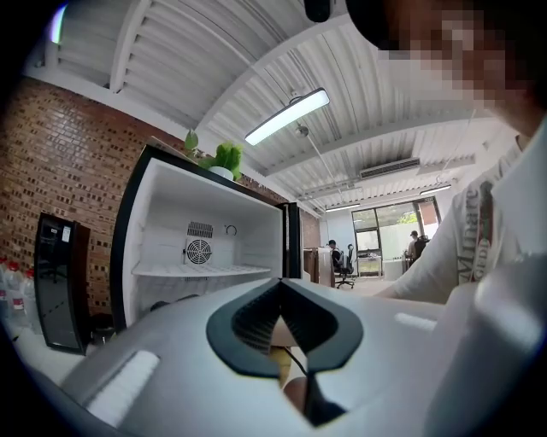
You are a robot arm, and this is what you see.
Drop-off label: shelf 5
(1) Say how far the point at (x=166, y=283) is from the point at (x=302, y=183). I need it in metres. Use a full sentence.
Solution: The point at (x=166, y=283) and the point at (x=302, y=183) are 3.6 metres apart.
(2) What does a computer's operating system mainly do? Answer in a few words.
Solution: Manages hardware and runs programs
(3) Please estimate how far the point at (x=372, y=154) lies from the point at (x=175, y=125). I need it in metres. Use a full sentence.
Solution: Taking depth into account, the point at (x=372, y=154) and the point at (x=175, y=125) are 3.6 metres apart.
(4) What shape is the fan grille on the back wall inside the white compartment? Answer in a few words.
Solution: Round
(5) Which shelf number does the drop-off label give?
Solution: The label gives shelf 5.
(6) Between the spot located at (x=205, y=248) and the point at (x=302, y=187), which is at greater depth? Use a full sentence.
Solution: Between the spot located at (x=205, y=248) and the point at (x=302, y=187), the greater distance from the camera belongs to the point at (x=302, y=187).
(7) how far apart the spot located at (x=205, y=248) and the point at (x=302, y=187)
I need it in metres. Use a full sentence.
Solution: The segment joining the spot located at (x=205, y=248) and the point at (x=302, y=187) has a length of 3.6 metres.
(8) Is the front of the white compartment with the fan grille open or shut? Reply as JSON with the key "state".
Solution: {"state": "open"}
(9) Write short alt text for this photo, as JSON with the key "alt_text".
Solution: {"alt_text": "Fisheye view past dark gripper jaws of a bright room with a brick wall, a white-lined cabinet with a plant on top, and people in the background"}
